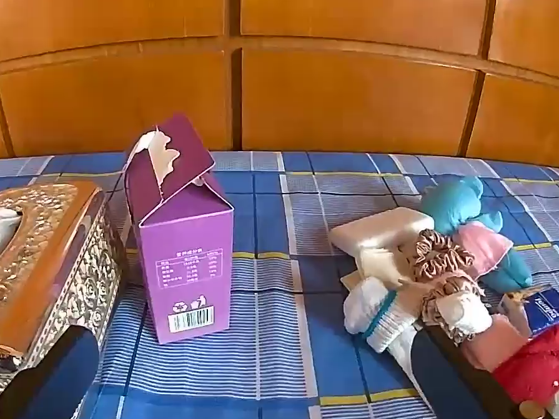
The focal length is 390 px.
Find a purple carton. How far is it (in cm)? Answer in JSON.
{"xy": [177, 207], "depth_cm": 22.5}
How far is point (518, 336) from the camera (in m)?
0.237
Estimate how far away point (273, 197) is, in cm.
45.0
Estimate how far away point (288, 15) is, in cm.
45.9
